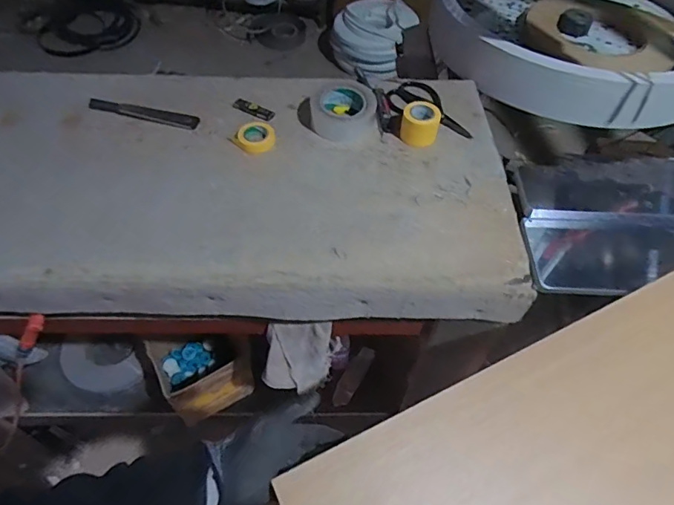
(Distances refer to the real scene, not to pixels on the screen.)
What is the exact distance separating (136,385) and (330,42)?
72.75 inches

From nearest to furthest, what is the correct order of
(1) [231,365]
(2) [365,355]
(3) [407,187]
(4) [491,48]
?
(3) [407,187] → (4) [491,48] → (1) [231,365] → (2) [365,355]

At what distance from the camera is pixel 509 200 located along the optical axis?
2.580ft

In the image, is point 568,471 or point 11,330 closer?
point 568,471

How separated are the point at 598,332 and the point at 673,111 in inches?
22.24

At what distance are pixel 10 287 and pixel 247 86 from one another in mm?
537

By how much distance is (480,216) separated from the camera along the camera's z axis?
2.516 ft

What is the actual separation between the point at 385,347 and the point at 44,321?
75.6 cm

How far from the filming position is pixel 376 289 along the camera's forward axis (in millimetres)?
704

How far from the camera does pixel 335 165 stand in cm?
82.9

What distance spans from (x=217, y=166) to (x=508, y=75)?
23.41 inches

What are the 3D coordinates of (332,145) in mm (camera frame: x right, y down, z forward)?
(-9, -192, 859)

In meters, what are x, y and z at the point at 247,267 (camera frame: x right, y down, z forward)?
(-0.131, 0.022, 0.700)

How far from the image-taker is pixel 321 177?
815 mm

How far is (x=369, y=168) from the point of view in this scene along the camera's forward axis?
828 mm

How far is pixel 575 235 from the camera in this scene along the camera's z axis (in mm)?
1181

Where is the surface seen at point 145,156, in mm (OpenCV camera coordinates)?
(-339, -170, 848)

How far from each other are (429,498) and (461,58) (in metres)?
0.835

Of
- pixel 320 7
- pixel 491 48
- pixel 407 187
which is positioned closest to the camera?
pixel 407 187

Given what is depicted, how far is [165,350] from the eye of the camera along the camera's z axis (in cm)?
119.5

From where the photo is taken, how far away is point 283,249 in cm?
71.8

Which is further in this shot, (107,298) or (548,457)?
(107,298)

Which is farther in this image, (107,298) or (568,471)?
(107,298)
